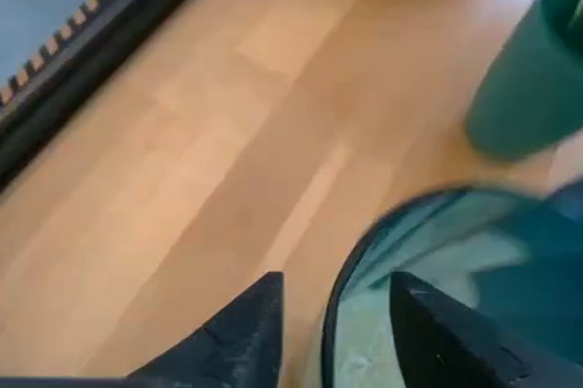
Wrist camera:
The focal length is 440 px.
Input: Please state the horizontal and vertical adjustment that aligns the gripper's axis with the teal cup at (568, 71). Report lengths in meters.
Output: right: 0.13, then up: 0.05
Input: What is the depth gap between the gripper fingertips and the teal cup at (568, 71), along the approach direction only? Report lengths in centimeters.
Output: 13
